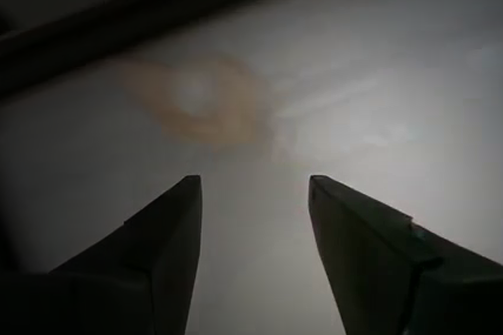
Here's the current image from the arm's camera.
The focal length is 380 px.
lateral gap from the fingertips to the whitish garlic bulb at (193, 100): 2.3cm left
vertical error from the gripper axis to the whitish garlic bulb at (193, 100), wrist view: 0.8cm up
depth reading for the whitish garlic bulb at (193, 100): 18.2cm
